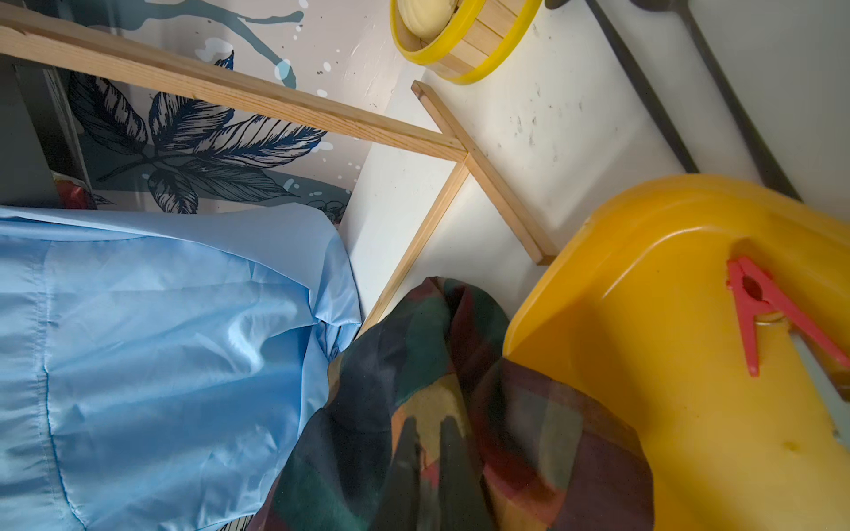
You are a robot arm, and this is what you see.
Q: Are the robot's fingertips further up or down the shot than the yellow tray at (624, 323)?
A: In the shot, the robot's fingertips appear further down.
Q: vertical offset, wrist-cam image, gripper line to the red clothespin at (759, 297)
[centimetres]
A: The red clothespin at (759, 297) is 0.6 cm up.
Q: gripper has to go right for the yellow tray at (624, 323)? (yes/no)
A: yes
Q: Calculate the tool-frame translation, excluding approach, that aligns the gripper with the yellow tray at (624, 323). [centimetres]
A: The gripper should go 13.2 cm right and 3.6 cm down.
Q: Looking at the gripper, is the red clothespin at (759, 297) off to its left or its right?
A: It's right for the red clothespin at (759, 297).
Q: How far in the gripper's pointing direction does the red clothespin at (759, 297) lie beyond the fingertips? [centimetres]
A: About 6.5 cm.
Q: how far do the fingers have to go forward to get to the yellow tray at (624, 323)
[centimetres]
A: About 10.1 cm.
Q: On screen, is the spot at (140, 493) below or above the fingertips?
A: In the image, the spot at (140, 493) is below the fingertips.
